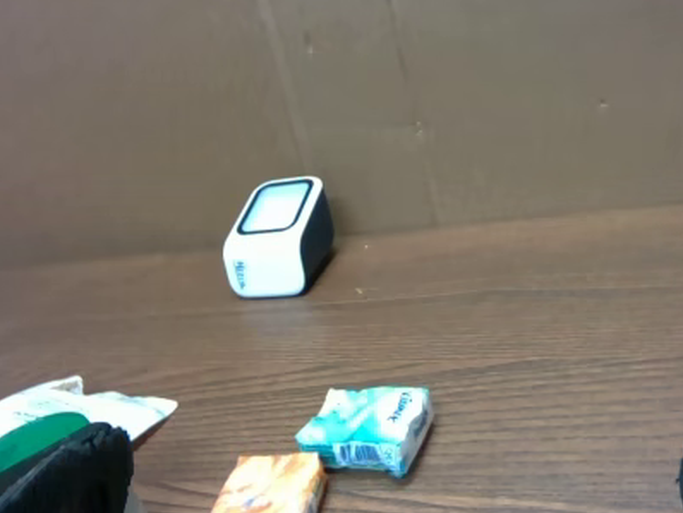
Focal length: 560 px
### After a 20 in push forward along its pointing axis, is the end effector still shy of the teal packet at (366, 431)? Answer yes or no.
No.

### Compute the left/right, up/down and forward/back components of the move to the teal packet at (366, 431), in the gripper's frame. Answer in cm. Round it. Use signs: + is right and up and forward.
-3, -16, 18

